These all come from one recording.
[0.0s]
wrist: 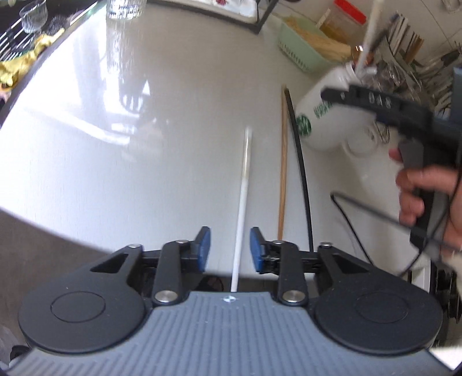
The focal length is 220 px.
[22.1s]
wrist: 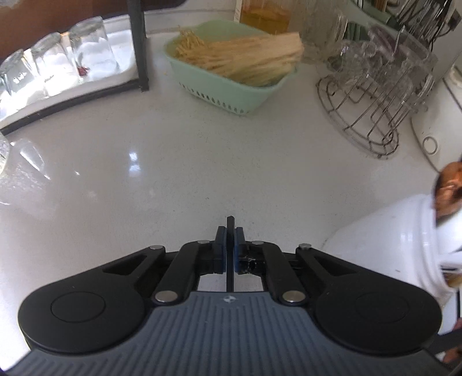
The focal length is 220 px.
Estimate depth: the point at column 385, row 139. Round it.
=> 28 centimetres.
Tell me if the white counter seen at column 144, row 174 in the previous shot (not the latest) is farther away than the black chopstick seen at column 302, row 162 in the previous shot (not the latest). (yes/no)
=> No.
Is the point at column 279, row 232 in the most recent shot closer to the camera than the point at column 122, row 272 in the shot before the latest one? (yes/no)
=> No.
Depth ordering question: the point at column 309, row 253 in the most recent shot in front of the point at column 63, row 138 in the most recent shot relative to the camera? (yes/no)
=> Yes.
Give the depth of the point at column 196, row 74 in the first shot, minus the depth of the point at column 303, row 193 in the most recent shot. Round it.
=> 5 centimetres.
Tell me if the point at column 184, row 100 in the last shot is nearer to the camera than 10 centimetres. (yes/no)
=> No.
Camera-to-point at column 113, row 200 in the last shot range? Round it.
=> 18 centimetres.
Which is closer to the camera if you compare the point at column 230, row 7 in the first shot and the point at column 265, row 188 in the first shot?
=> The point at column 265, row 188 in the first shot.
